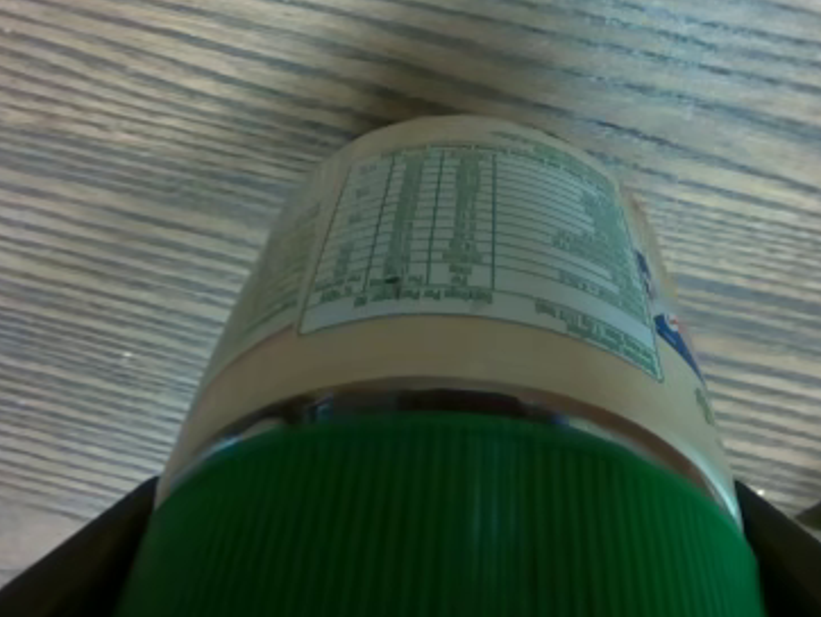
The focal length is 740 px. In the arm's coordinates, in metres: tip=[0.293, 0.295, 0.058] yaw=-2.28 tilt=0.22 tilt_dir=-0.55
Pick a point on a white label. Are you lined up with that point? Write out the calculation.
White label: at (477, 227)
Where the gripper would land: (465, 347)
Error right in the picture ≈ 0.002 m
Error up in the picture ≈ 0.039 m
Picture right, in the arm's axes = (cos(yaw), sin(yaw)) = (cos(-2.28), sin(-2.28)) = (-0.651, -0.759)
Picture up, in the arm's axes = (-sin(yaw), cos(yaw)) = (0.759, -0.651)
Move = error right × picture right + error up × picture up = 0.002 × (-0.651, -0.759) + 0.039 × (0.759, -0.651) = (0.028, -0.027) m
Goal = tip + move = (0.293, 0.295) + (0.028, -0.027) = (0.321, 0.268) m
Length of the move = √(0.028² + (-0.027)²) = 0.039 m
Lined up (within 0.02 m)? 0.039 ≥ 0.02, so no
